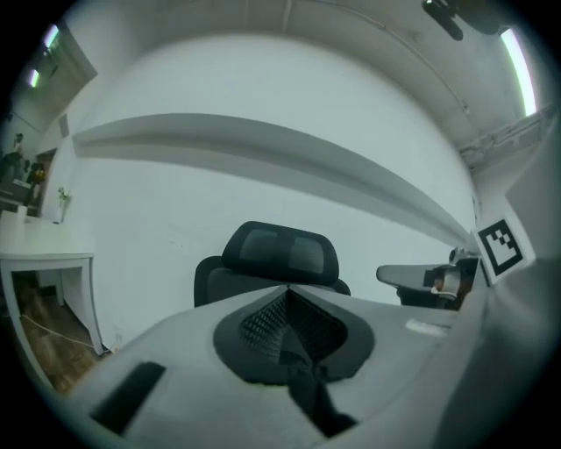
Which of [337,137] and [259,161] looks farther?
[259,161]

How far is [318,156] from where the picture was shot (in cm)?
52.8

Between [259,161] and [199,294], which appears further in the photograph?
[259,161]

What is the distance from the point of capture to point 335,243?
1.803 ft

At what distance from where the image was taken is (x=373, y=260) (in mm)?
567

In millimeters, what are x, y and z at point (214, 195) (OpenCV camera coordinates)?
(-279, -112, 500)

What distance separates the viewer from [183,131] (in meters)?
0.466

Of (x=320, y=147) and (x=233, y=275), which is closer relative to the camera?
(x=233, y=275)

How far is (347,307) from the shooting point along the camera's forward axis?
6.7cm

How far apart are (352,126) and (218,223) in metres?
0.702

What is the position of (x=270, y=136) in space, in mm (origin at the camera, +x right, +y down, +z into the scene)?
(-48, -345, 467)

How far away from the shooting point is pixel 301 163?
578mm

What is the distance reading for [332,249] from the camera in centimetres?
40.6

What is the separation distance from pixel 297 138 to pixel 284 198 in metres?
0.245

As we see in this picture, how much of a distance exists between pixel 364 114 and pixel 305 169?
45.2cm

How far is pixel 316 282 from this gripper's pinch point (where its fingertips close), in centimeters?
35.6

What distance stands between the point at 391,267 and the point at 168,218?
2.340 feet

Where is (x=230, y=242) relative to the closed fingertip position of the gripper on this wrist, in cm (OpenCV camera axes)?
(-15.7, 0.2, 25.6)

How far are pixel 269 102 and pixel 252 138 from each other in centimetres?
16.3

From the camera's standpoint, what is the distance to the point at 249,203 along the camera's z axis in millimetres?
518

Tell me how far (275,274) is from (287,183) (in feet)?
1.216

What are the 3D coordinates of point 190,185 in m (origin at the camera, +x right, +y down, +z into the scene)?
(-0.393, -0.163, 0.489)

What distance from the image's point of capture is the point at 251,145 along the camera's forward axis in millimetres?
537

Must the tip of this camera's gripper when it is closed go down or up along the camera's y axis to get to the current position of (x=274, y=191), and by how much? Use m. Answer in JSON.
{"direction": "up", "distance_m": 0.186}

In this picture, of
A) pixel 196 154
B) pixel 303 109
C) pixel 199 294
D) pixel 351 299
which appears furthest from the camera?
pixel 196 154

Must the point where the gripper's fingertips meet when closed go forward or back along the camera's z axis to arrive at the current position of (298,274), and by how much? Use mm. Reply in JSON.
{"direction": "forward", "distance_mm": 320}

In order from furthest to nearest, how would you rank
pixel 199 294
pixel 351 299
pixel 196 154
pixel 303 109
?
1. pixel 196 154
2. pixel 303 109
3. pixel 199 294
4. pixel 351 299
